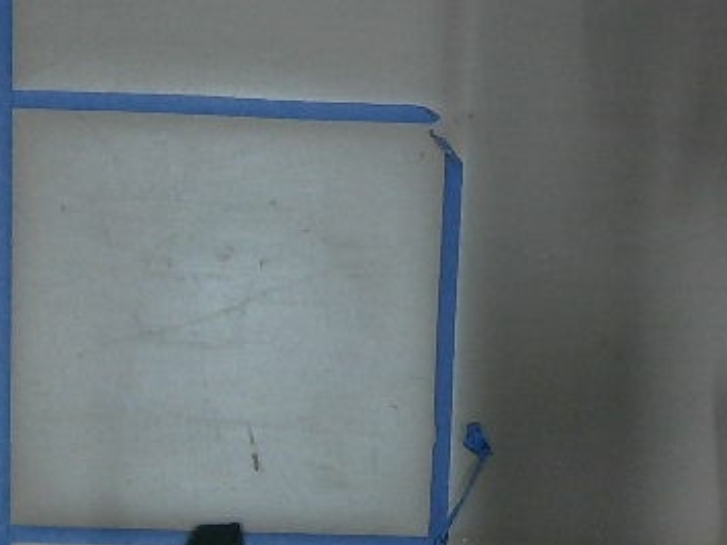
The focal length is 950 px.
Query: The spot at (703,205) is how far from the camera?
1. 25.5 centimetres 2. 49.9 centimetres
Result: 2
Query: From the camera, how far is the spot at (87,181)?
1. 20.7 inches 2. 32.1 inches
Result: 1
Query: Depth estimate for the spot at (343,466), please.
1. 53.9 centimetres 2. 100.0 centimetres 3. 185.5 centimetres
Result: 1
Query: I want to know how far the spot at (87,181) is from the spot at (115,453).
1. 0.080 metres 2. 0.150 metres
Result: 2
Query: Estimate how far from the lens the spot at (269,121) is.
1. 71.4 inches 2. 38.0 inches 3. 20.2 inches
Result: 3
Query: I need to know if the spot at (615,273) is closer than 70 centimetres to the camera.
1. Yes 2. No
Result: 1
